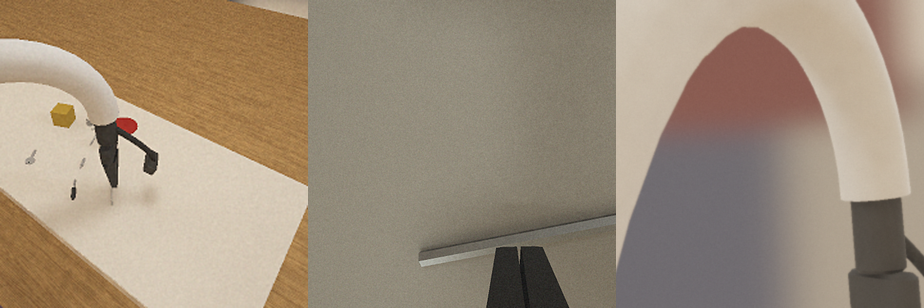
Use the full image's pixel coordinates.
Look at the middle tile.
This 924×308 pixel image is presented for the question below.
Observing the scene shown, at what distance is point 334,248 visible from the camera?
0.453ft

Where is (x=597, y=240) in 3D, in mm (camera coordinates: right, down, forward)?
(51, 32, 128)

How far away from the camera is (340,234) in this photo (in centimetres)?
13.4

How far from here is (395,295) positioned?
150mm

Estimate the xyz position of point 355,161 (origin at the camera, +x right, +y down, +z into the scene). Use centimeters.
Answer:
(-3.4, 0.2, 11.7)

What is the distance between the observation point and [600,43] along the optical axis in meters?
0.09

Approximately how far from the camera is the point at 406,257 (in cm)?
13.8

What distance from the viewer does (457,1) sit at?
0.09m

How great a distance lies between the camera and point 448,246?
0.13 metres

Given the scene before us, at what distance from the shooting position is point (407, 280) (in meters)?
0.14

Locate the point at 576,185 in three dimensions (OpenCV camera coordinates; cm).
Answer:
(3.9, 1.1, 11.6)

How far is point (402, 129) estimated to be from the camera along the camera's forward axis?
0.11m
